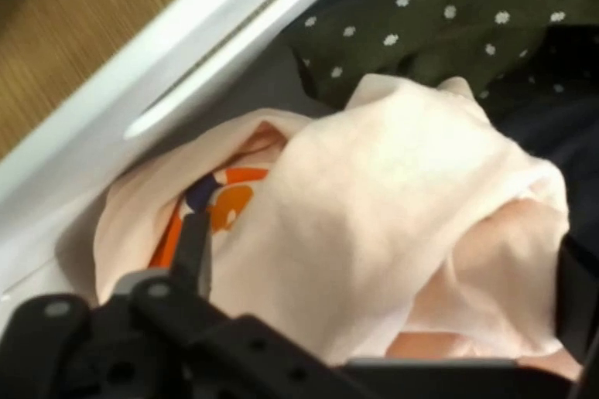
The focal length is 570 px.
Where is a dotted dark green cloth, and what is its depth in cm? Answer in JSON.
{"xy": [587, 2], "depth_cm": 16.2}
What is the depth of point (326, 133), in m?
0.150
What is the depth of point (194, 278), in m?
0.125
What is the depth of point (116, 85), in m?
0.103
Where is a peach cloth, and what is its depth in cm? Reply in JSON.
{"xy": [391, 240], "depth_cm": 13.9}
